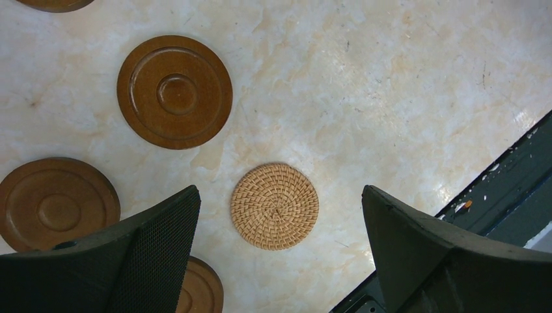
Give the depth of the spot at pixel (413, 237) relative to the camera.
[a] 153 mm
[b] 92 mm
b
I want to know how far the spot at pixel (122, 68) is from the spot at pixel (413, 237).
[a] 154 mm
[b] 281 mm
b
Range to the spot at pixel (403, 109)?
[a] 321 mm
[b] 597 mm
a
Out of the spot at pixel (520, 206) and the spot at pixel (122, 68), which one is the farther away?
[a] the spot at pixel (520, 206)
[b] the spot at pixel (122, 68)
a
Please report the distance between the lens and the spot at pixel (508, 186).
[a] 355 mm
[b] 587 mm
a
